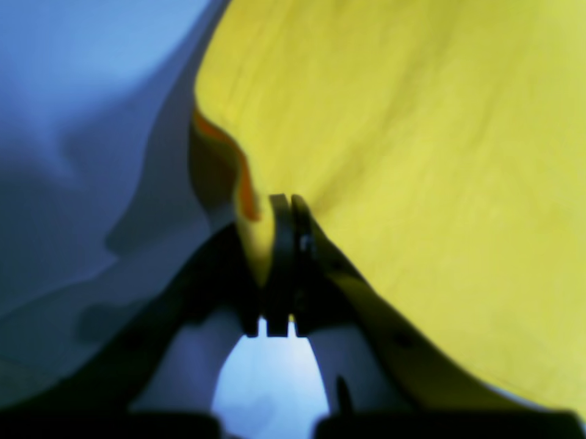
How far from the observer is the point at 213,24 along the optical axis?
118mm

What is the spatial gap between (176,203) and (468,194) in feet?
0.433

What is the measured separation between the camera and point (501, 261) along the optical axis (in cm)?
17.3

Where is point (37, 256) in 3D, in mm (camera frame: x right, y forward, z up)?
(-78, 96, -11)

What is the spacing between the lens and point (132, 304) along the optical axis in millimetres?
108

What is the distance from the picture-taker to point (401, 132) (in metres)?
0.145

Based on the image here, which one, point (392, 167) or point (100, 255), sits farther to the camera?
point (392, 167)

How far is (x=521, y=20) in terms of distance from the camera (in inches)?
6.58

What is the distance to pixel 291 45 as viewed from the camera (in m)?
0.123

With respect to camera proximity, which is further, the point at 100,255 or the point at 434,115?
the point at 434,115

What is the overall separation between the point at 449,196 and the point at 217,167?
0.353ft

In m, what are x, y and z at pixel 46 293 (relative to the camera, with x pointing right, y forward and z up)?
(-0.077, 0.097, -0.023)

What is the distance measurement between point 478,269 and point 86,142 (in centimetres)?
17.7

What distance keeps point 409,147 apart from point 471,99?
4.1cm

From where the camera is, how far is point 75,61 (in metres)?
0.099

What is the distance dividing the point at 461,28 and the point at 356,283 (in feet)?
0.457

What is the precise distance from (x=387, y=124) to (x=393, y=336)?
102mm

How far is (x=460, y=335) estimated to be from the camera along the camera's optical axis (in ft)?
0.556

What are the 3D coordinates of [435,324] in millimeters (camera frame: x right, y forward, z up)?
(68, 164, -51)

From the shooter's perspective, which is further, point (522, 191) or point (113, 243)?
point (522, 191)

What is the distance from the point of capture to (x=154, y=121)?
0.110 m
